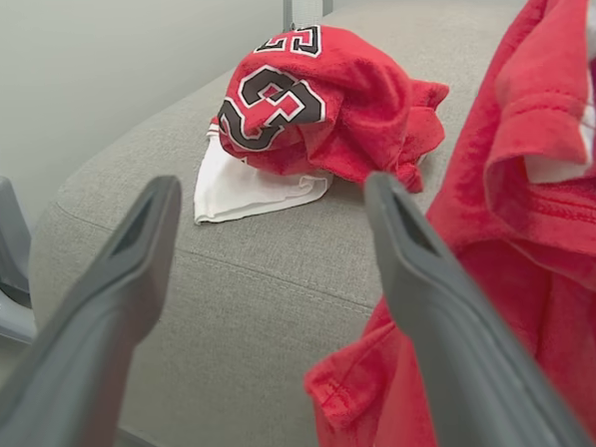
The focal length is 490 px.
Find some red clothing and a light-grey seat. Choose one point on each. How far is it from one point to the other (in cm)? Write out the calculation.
Red clothing: at (323, 110), depth ~ 33.5 cm
Light-grey seat: at (275, 279), depth ~ 34.3 cm
Offset in the image plane ~ 12.4 cm
Depth offset = 34.3 - 33.5 = 0.8 cm
Total distance = sqrt(offset in the image plane**2 + depth offset**2) = sqrt(12.4**2 + 0.8**2) = 12.4 cm
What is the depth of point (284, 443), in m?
0.363
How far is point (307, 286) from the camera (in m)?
0.334
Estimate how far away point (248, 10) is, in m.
1.292
